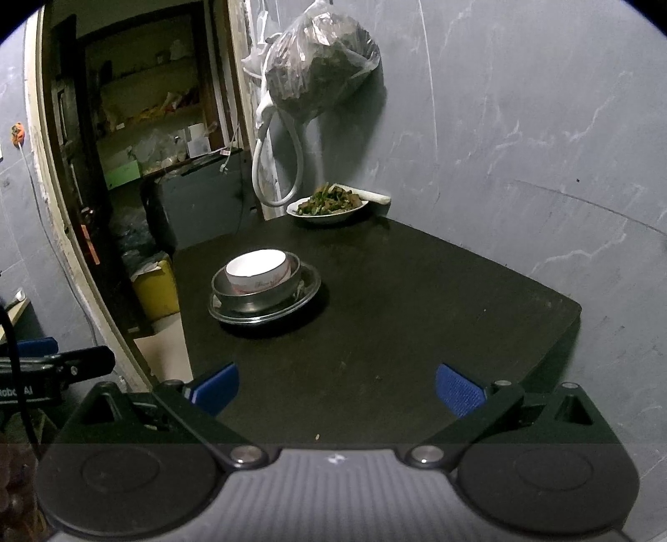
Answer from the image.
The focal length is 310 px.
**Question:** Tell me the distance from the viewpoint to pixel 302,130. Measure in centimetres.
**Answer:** It's 91.6 centimetres away.

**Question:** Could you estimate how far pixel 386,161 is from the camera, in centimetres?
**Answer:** 63.9 centimetres.

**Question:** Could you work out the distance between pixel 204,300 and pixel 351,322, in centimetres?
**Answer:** Straight line: 25.8 centimetres.

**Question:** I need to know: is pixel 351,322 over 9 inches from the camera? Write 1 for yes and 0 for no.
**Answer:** 1

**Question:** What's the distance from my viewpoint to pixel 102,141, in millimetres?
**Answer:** Close to 1464 millimetres.

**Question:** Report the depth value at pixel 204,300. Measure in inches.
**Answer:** I'd estimate 19.1 inches.

